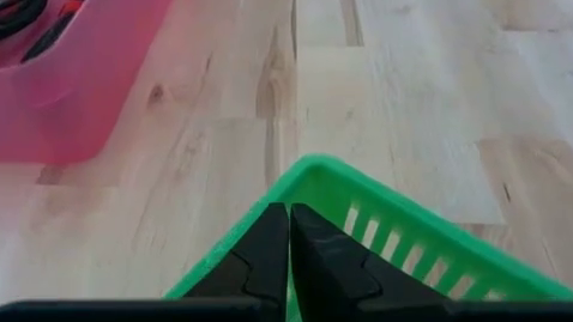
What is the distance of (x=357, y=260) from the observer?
0.07 metres

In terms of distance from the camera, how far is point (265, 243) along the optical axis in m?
0.08

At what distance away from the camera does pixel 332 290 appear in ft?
0.22

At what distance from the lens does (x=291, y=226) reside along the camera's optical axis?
0.305ft

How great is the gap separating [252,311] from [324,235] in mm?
51

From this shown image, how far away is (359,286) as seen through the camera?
64 mm

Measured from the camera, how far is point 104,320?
3.4 cm

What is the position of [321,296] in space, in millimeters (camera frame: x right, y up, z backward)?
(6, -25, -74)

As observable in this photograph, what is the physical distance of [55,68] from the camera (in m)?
0.20

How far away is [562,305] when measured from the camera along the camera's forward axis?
38mm

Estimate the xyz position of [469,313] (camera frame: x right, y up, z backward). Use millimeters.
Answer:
(16, -14, -37)
